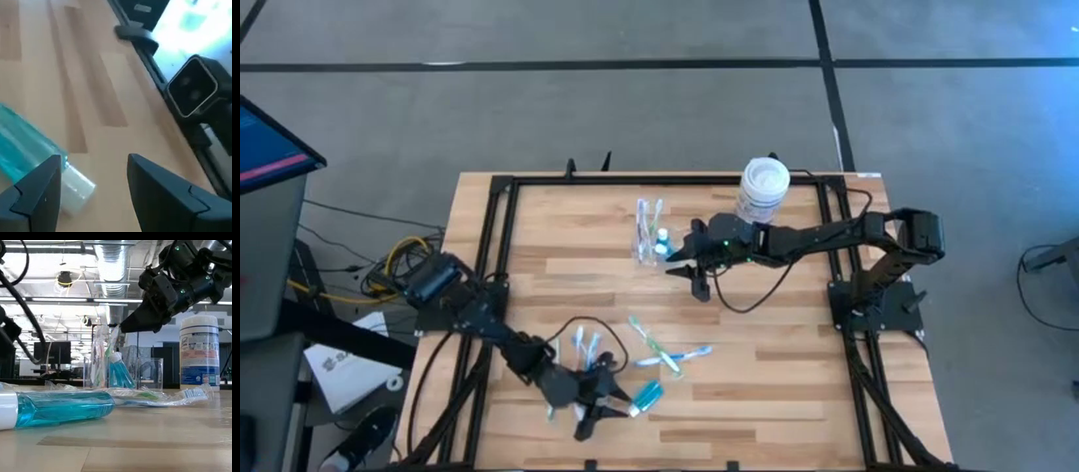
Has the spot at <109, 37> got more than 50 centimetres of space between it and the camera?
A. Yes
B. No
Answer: B
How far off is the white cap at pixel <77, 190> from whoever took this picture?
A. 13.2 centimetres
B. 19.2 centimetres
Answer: A
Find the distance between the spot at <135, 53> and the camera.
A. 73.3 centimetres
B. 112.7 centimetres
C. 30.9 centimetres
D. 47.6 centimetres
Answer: C
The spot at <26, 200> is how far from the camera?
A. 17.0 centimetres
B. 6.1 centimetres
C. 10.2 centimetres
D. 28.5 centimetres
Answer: B
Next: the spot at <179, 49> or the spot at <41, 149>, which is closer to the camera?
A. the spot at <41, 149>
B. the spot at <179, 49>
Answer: A
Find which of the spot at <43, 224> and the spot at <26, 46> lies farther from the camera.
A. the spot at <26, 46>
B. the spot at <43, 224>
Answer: A
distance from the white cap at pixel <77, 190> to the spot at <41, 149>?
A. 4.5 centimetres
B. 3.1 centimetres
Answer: B
